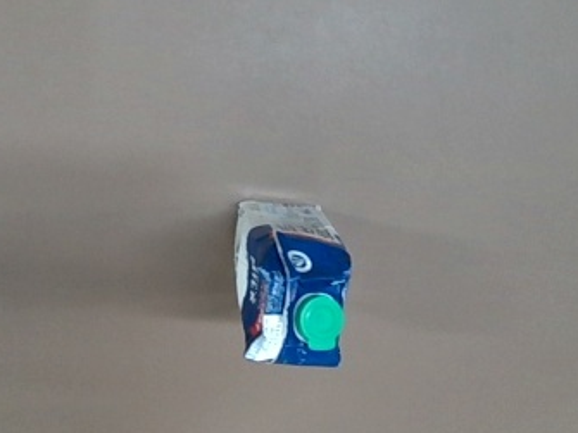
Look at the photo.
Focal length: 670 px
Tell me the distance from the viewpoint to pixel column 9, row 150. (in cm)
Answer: 57.5
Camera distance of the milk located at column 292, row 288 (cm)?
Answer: 42.9
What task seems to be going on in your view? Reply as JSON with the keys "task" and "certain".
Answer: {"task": "possibly approaching or inspecting a carton on a plain surface", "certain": false}
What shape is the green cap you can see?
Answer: Round, with a small tab
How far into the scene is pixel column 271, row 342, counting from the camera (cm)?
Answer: 43.1
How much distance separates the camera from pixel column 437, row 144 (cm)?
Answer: 61.2
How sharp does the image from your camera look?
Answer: It looks somewhat soft and low in resolution, so the fine print is hard to read.
